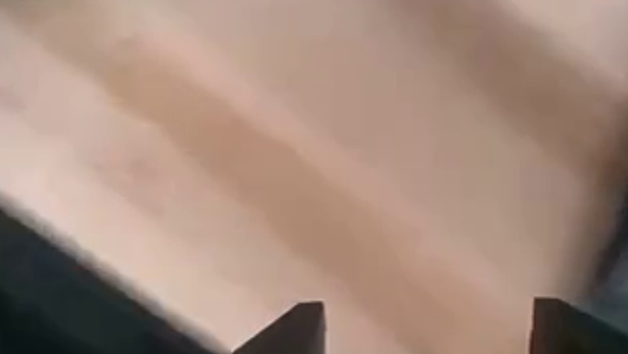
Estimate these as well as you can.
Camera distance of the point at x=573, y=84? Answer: The camera is 0.105 meters from the point at x=573, y=84.
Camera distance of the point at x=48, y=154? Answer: The camera is 0.137 meters from the point at x=48, y=154.
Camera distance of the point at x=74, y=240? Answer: The camera is 0.145 meters from the point at x=74, y=240.
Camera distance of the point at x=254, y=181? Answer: The camera is 0.128 meters from the point at x=254, y=181.
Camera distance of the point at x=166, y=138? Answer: The camera is 0.129 meters from the point at x=166, y=138.
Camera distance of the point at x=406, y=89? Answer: The camera is 0.113 meters from the point at x=406, y=89.
